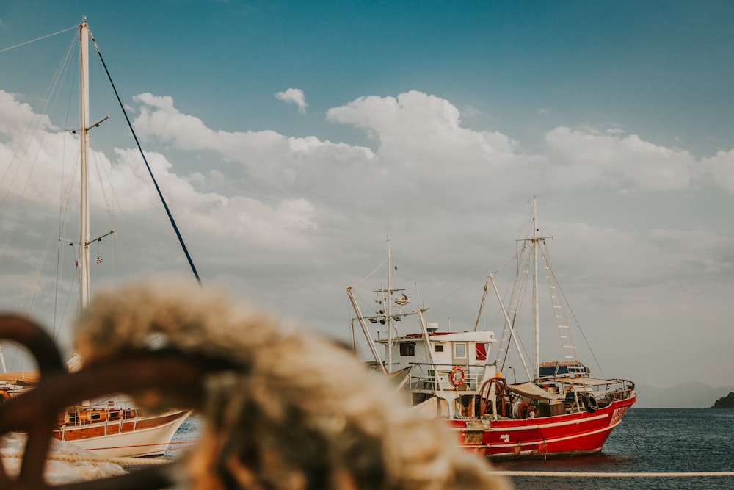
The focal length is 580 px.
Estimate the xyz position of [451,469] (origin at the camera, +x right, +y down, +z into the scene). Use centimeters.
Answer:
(11, 29, 75)

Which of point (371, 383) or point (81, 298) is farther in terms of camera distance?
point (81, 298)

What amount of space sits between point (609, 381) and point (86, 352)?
35690 mm

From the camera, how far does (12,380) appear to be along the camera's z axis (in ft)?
65.7

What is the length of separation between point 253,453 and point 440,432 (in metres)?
0.25

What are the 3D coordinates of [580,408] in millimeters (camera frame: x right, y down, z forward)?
(11624, 8892, 31359)

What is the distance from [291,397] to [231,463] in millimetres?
119

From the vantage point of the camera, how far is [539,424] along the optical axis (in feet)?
93.1

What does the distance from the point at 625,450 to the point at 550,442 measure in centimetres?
2631

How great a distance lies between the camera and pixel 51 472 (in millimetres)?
2383

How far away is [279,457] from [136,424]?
2754 cm

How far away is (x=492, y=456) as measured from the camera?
90.8ft

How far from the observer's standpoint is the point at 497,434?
88.8 ft

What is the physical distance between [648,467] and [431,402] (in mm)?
20047

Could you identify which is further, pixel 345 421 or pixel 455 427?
pixel 455 427

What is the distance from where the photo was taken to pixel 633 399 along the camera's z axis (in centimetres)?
3425

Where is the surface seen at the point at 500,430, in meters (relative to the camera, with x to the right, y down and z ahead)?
(6.28, 8.67, 27.06)

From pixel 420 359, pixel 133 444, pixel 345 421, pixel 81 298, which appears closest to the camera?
pixel 345 421

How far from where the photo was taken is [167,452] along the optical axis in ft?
114

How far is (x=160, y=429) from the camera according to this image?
26.2 meters

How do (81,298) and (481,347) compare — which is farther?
(481,347)

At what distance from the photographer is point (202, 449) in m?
0.73

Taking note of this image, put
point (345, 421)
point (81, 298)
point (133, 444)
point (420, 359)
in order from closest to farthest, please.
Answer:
1. point (345, 421)
2. point (81, 298)
3. point (133, 444)
4. point (420, 359)
